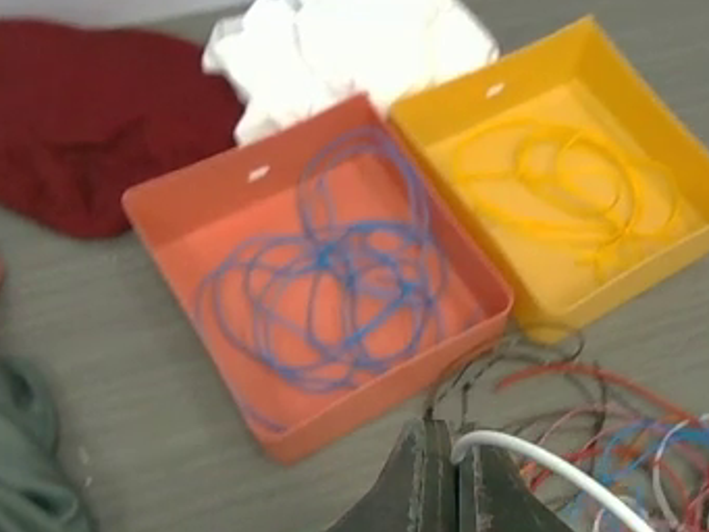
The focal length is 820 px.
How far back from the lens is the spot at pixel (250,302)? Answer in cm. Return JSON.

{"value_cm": 58.4}

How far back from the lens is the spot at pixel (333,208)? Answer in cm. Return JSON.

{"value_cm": 62.1}

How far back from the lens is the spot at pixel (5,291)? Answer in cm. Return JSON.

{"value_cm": 59.8}

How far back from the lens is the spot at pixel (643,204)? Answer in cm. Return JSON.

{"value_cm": 61.6}

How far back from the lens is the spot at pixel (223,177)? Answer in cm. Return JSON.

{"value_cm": 58.7}

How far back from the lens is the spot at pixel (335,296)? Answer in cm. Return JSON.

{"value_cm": 58.4}

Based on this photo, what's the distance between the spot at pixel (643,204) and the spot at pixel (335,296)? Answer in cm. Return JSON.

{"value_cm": 24.8}

